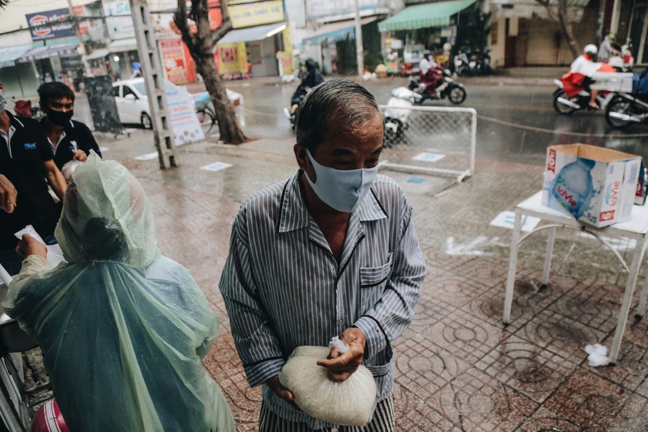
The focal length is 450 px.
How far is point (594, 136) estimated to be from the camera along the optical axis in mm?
8703

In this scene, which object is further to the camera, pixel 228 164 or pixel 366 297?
pixel 228 164

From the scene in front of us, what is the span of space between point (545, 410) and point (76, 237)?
8.22 ft

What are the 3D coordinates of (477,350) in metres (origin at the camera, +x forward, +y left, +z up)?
(3.03, -1.03, -0.90)

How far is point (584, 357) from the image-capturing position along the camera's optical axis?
2893mm

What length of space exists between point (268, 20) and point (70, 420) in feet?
87.8

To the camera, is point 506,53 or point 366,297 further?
point 506,53

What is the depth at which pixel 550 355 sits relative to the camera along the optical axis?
2.92 m

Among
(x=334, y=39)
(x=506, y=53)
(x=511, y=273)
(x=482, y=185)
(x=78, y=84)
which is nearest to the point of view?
(x=511, y=273)

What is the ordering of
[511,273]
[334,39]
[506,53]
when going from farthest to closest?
[334,39] → [506,53] → [511,273]

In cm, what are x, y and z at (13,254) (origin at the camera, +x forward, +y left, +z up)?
(260, 179, -22)

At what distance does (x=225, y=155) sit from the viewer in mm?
9219

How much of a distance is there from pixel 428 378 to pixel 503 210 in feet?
10.7

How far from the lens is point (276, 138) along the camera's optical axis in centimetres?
1058

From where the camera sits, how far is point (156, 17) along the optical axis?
22047 millimetres

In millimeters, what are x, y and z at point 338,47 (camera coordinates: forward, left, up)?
(21578, -698, 8068)

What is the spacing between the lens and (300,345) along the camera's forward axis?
59.7 inches

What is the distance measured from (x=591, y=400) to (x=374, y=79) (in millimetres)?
18163

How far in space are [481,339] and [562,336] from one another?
551mm

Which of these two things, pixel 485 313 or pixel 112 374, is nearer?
pixel 112 374

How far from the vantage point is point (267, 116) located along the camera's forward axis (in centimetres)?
1395

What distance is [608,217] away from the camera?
2.65 metres

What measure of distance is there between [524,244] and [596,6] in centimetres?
1011
